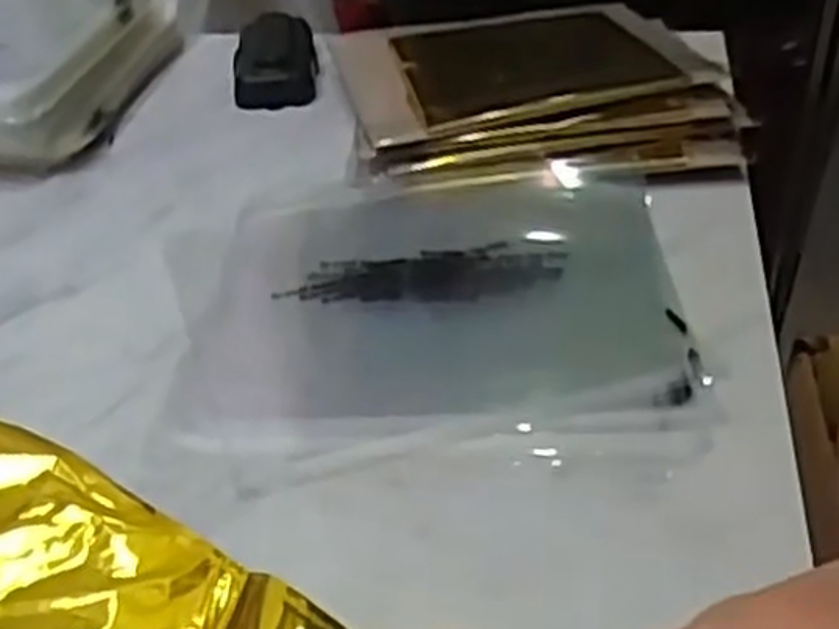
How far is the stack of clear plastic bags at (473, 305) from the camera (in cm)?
47.8
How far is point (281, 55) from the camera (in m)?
0.69
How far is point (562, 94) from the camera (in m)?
0.60
